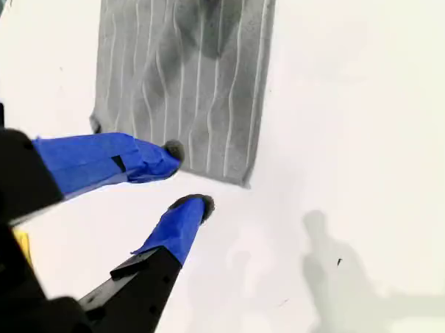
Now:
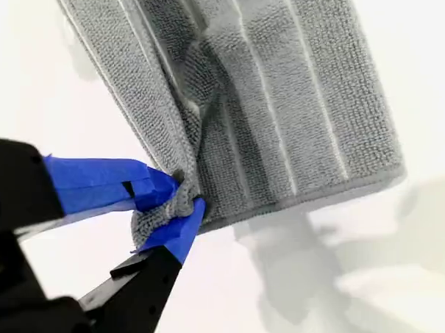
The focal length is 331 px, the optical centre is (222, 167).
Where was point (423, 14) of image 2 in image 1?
[394, 65]
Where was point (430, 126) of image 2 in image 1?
[383, 144]
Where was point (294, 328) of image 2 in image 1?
[259, 272]
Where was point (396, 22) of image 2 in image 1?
[375, 67]
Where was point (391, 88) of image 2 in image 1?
[363, 112]
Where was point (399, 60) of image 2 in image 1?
[371, 94]
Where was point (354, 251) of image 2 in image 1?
[314, 224]
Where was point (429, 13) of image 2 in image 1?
[398, 66]
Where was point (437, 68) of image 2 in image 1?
[395, 105]
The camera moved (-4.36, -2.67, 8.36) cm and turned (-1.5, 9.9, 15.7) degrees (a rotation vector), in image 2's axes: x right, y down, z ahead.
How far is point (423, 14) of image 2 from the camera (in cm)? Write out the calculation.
Same point in image 1: (394, 65)
Lens distortion: small
Without the rotation = (394, 65) rotated by (1.5, -9.9, -15.7) degrees = (296, 29)
Parallax in x = 296 - 423 = -127 px
Pixels from centre = 296 - 222 = 74 px
Depth = (focal length * move right - pixels from centre * move ahead) / parallax = (331 * (-4.36) - 74 * 8.36) / (-127) = (-1443.16 - 618.64) / (-127) = -2061.8 / (-127) = 16.2 cm
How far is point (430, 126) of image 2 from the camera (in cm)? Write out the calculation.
Same point in image 1: (383, 144)
Lens distortion: small
Without the rotation = (383, 144) rotated by (1.5, -9.9, -15.7) degrees = (306, 104)
Parallax in x = 306 - 430 = -124 px
Pixels from centre = 306 - 222 = 84 px
Depth = (focal length * move right - pixels from centre * move ahead) / parallax = (331 * (-4.36) - 84 * 8.36) / (-124) = (-1443.16 - 702.24) / (-124) = -2145.4 / (-124) = 17.3 cm
